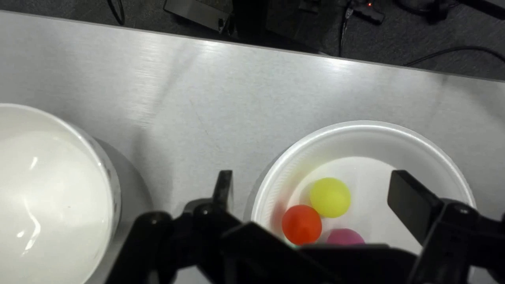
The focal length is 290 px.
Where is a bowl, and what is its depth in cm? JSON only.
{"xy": [47, 189], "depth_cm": 30.1}
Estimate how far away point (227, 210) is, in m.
0.126
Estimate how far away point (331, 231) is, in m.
0.308
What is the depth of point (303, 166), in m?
0.299
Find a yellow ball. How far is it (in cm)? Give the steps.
Location: (331, 197)
Endpoints: (309, 197), (350, 197)
Apparent span = 350 − 309 = 41 px
Physical span ≈ 3.9 cm
Depth = focal length × physical span / apparent span = 290 × 3.9 / 41 = 27.6 cm
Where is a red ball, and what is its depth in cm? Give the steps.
Location: (302, 225)
Endpoints: (282, 226), (321, 223)
Apparent span = √((321 − 282)² + (226 − 223)²) = 39 px
Physical span ≈ 3.8 cm
Depth = focal length × physical span / apparent span = 290 × 3.8 / 39 = 28.3 cm
